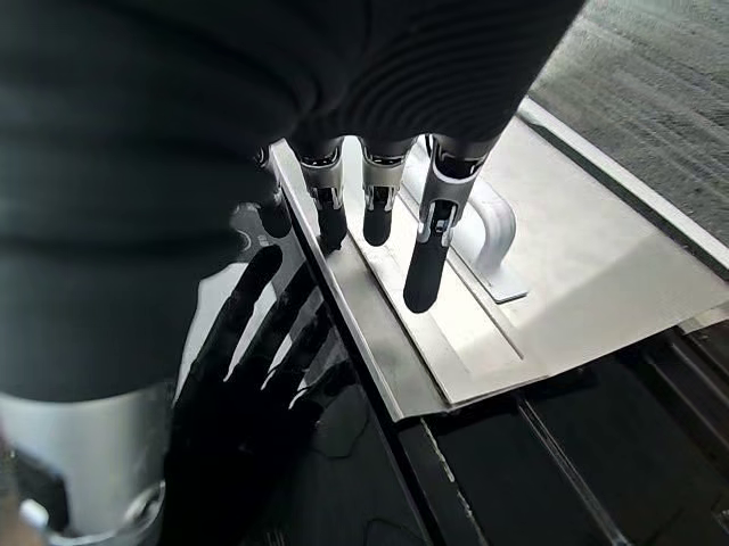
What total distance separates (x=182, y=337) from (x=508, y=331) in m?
0.152

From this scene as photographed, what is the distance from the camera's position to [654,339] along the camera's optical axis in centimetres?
19.3

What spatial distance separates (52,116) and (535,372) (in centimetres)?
17.6

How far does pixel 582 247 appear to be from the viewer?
0.221 m

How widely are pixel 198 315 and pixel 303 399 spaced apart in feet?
0.214

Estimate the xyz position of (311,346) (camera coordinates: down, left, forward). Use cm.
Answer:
(2.6, 1.6, 17.0)

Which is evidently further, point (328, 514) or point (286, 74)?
point (328, 514)

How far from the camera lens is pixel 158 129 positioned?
43mm

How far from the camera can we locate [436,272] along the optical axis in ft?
0.464

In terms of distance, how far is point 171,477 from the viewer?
0.437 ft

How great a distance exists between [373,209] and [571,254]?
0.441ft

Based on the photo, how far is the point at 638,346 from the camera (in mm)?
188

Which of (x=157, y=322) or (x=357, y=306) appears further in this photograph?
(x=357, y=306)

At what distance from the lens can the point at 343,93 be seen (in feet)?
0.209

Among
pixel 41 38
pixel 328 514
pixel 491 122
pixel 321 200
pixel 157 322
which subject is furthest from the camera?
pixel 321 200

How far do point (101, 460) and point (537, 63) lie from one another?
0.343 ft

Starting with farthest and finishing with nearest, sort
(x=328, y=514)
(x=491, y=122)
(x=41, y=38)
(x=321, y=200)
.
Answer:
(x=321, y=200) > (x=328, y=514) > (x=491, y=122) > (x=41, y=38)

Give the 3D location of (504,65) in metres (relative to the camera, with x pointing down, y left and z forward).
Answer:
(-0.041, -0.029, 0.065)

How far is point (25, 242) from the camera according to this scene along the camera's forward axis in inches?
1.72

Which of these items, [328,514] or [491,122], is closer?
[491,122]

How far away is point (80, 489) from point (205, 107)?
66 millimetres

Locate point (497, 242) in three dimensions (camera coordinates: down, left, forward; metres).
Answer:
(-0.024, -0.073, 0.172)

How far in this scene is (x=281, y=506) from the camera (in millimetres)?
130
